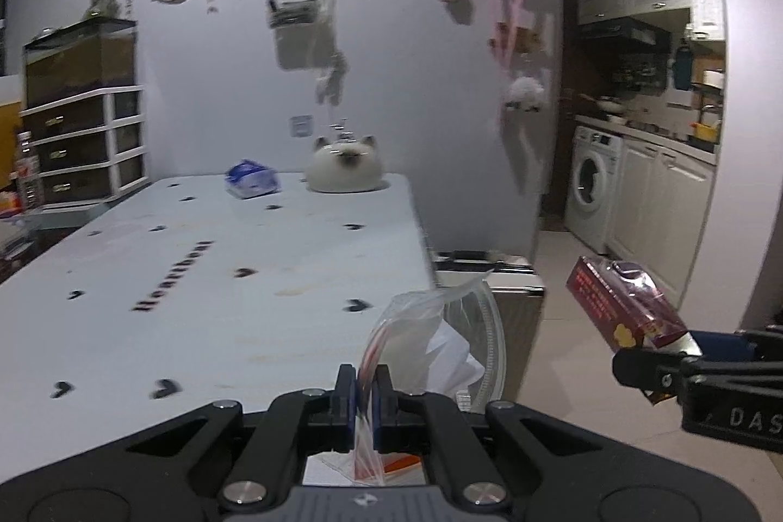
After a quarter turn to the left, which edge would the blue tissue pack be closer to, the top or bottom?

bottom

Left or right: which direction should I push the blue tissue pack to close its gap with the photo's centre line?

right

